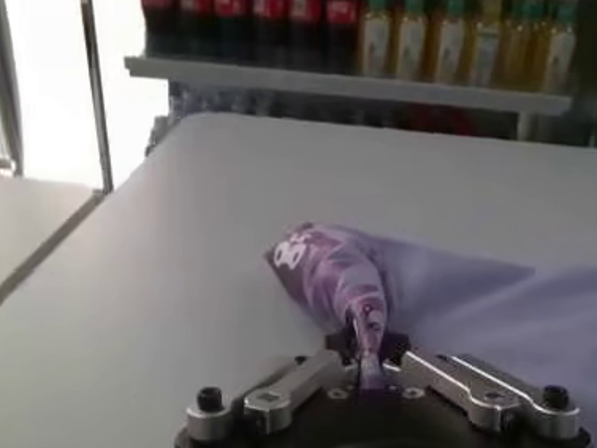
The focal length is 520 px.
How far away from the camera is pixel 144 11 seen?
1.041 meters

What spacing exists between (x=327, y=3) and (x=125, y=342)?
897 mm

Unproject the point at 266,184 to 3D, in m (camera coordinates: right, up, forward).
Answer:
(-0.025, 0.032, 0.419)

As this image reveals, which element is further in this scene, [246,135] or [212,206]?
[246,135]

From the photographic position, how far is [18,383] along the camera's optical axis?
0.769ft

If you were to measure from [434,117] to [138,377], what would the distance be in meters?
1.123

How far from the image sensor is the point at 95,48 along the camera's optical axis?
0.978 m

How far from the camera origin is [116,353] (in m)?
0.253

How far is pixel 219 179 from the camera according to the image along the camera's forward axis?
420 millimetres

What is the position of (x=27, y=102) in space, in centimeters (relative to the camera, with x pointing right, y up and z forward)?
(-94.9, 42.8, 188.3)

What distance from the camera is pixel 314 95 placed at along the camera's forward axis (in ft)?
4.358

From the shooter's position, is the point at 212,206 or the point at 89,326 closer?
the point at 89,326

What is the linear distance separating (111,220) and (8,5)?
5.720 ft

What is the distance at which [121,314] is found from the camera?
27.6 cm

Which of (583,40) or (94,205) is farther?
(583,40)

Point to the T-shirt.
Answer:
[341, 279]

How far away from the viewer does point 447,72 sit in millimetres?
1030

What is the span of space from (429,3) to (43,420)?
1.004 metres
